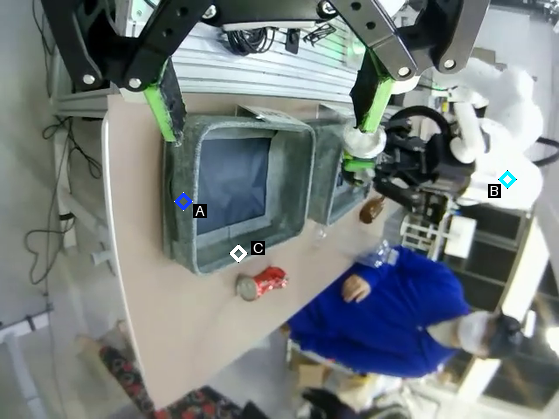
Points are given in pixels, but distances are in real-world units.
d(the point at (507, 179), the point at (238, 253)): 0.454 meters
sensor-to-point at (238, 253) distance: 0.525 meters
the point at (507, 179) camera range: 0.408 meters
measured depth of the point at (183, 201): 0.428 meters
